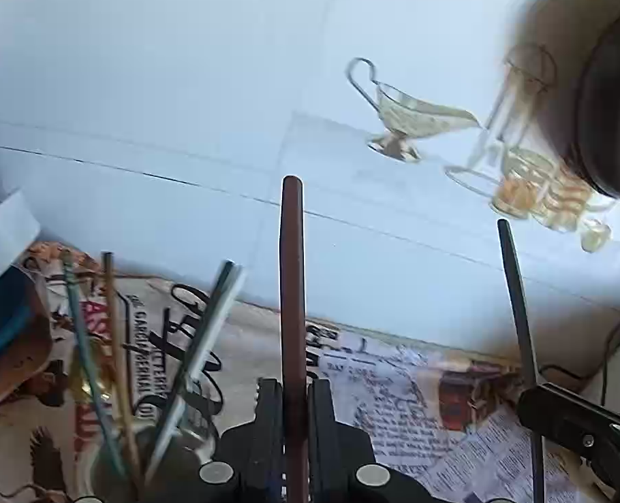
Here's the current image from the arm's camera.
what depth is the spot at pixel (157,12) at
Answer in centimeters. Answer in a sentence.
The depth of the spot at pixel (157,12) is 30 centimeters.
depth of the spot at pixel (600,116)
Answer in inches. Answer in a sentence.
Measured from the camera, the spot at pixel (600,116) is 12 inches away.
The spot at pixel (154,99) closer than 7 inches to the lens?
No
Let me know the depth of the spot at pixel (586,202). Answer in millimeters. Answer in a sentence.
The estimated depth of the spot at pixel (586,202) from the camera is 399 millimeters.
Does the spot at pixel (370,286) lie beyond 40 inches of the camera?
No
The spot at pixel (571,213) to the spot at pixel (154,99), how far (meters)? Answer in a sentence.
From the spot at pixel (571,213) to the spot at pixel (154,99) it is 0.45 meters.
